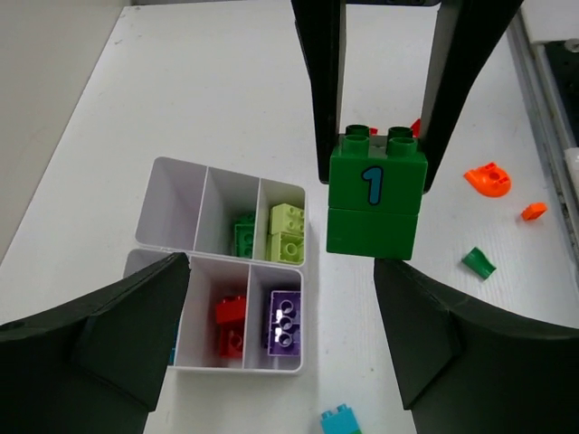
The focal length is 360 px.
(1) To move the white six-compartment tray near (194, 202) toward the frame edge it is already nearest, should the wrist yaw right or left? Answer in JSON.
Solution: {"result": "right"}
(2) After turning the picture upside down, would the green brick near (381, 235) end up nearer the bottom edge than the purple brick near (284, 339)? Answer in JSON.
Solution: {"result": "yes"}
(3) Wiping the photo from its left edge toward its right edge, which gets reached sooner, the purple brick near (284, 339) or the green brick near (381, 235)? Answer in JSON.
Solution: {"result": "the purple brick"}
(4) Would choosing the purple brick near (284, 339) be an error if the request was for whichever of the purple brick near (284, 339) and the green brick near (381, 235) is further right in the image? Answer in JSON.
Solution: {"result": "yes"}
(5) If the white six-compartment tray near (194, 202) gets towed away from the middle of the image, which side goes first, left or right? Answer in JSON.
Solution: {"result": "left"}
